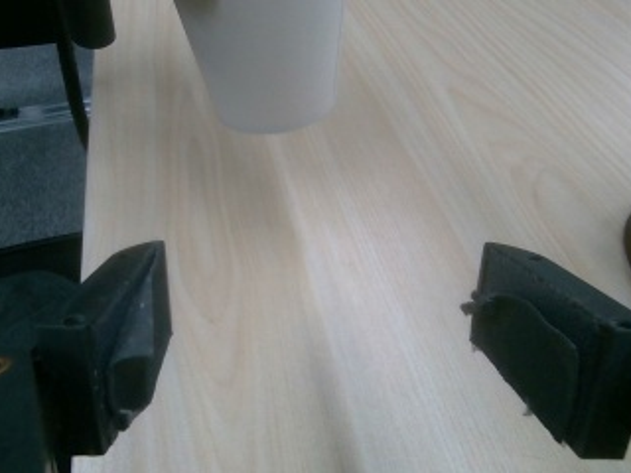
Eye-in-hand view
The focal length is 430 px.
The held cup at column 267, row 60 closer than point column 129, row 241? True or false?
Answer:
true
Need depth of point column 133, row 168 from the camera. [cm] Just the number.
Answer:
24.7
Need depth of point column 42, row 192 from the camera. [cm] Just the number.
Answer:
99.0
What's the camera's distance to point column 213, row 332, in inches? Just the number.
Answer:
7.5
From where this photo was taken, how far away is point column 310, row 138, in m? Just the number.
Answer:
0.267
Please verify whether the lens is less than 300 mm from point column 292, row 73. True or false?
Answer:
true
